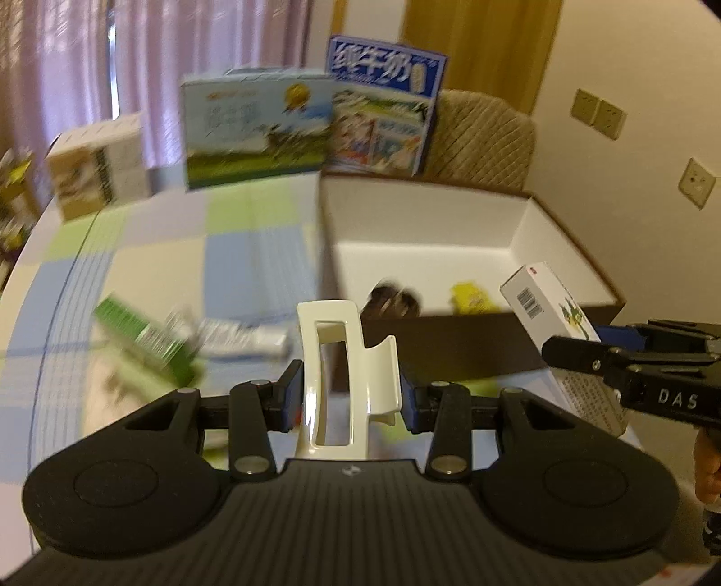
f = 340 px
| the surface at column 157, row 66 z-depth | 101 cm |
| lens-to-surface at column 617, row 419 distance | 14 cm |
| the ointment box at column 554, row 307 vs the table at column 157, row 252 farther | the table |
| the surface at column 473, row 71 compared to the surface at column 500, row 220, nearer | the surface at column 500, row 220 |
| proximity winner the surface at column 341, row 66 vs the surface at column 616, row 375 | the surface at column 616, row 375 |
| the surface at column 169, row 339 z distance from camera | 27 cm |
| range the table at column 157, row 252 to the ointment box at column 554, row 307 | 48 cm |
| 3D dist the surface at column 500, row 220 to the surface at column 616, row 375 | 43 cm |
